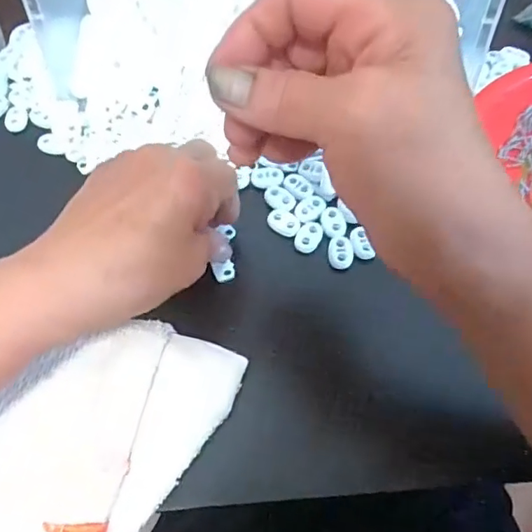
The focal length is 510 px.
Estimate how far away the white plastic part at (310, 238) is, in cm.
32.7
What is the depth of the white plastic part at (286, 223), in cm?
33.5
